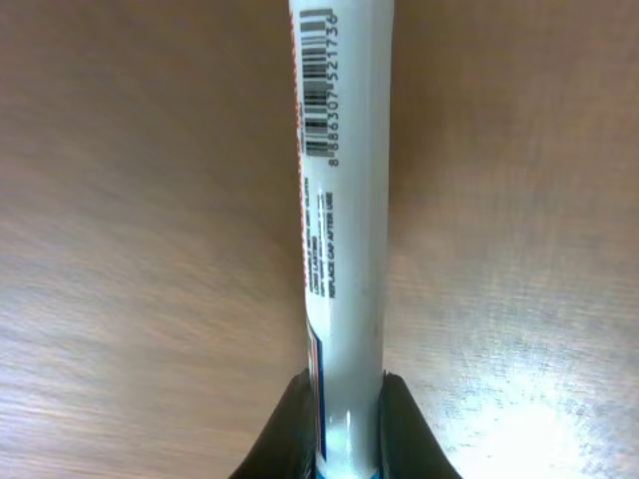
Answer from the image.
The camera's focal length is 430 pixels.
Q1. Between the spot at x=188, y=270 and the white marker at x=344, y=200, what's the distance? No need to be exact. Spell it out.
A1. seven centimetres

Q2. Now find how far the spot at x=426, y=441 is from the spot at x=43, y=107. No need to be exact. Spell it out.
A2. twelve centimetres

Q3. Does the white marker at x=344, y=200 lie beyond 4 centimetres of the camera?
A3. yes

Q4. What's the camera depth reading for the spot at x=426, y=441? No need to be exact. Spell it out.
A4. six centimetres

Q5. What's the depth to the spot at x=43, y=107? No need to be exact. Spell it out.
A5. twelve centimetres

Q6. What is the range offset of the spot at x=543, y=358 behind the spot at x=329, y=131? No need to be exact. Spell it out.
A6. four centimetres

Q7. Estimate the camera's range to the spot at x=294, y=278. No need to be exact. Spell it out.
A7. twelve centimetres

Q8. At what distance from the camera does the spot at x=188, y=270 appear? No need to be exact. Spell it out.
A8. twelve centimetres

